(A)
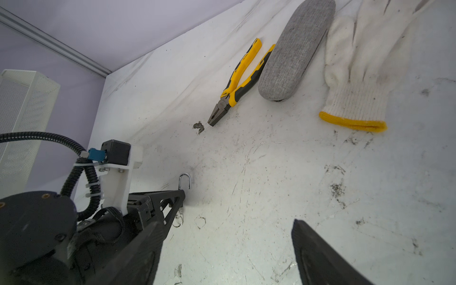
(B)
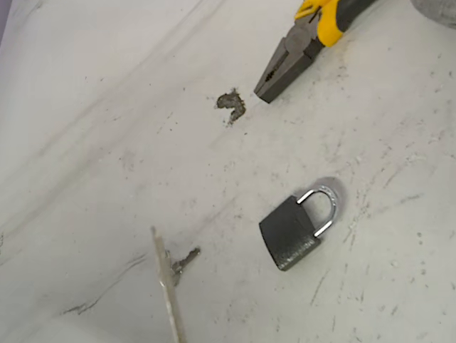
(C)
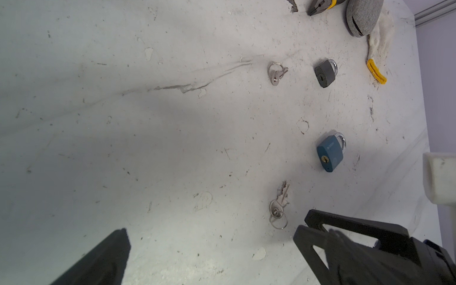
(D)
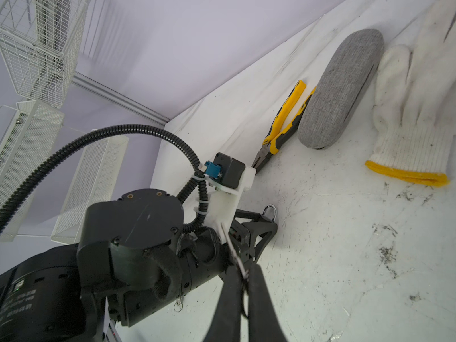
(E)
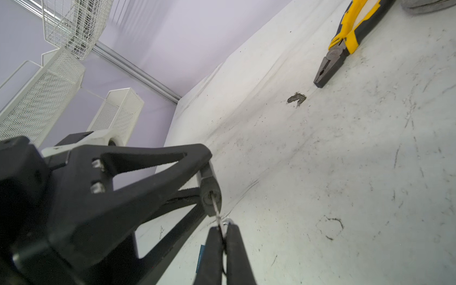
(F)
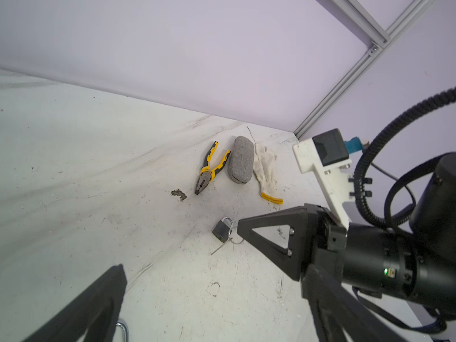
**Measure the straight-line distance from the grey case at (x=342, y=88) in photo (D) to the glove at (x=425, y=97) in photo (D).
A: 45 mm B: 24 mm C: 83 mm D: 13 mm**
C

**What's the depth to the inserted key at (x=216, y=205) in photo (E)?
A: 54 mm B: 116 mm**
B

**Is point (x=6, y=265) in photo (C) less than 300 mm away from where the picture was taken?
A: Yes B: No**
A

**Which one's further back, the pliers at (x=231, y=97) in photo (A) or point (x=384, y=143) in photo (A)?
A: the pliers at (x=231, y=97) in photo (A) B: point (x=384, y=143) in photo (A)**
A

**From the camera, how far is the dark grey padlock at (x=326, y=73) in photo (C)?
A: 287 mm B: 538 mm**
A

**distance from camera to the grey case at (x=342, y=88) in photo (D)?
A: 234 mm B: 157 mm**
A

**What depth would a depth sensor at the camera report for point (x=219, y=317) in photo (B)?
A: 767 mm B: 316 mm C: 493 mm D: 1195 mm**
B

